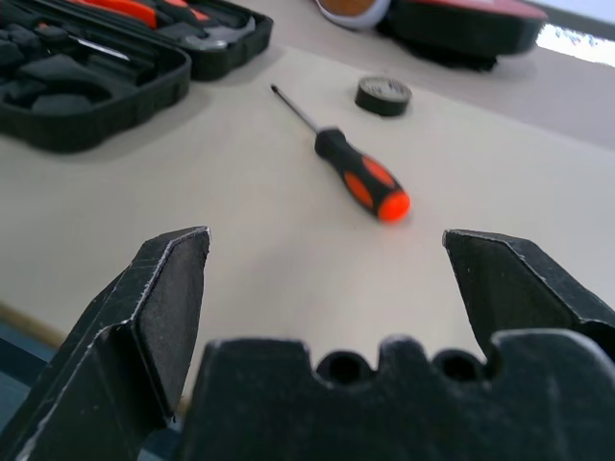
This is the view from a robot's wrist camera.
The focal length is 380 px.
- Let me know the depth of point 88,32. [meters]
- 0.312 m.
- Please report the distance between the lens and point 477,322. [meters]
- 0.089 m.
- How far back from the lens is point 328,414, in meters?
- 0.044 m.
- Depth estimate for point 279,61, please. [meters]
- 0.391 m.
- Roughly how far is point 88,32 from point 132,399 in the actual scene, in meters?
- 0.348 m.
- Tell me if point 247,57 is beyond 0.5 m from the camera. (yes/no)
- No.
